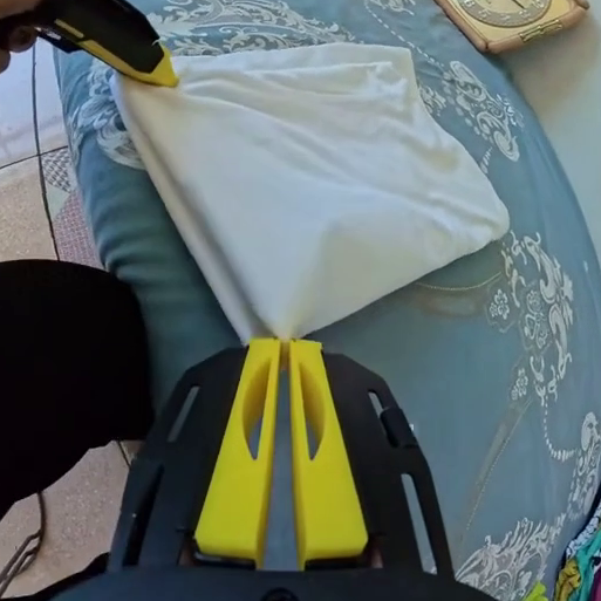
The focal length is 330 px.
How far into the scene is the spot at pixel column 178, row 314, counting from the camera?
Looks like 22.7 centimetres.

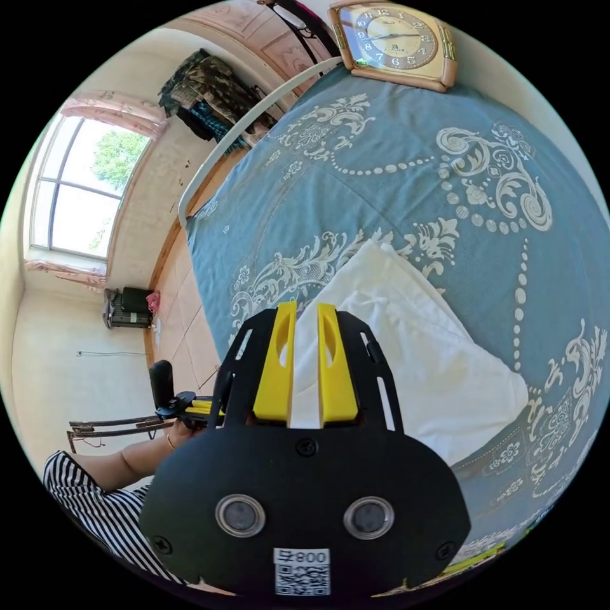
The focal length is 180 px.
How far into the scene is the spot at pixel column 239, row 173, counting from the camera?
Looks like 46.0 centimetres.

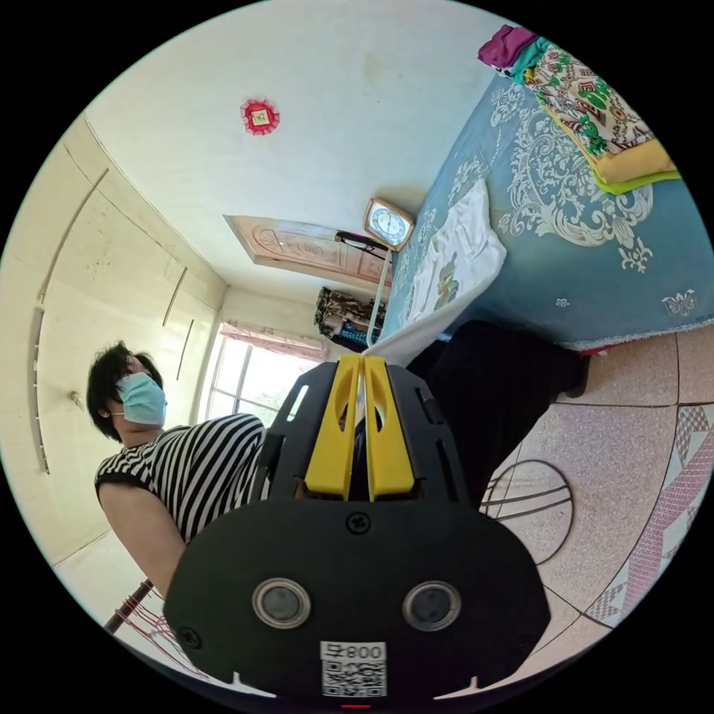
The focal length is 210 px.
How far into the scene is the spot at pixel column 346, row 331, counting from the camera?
Looks like 327.7 centimetres.

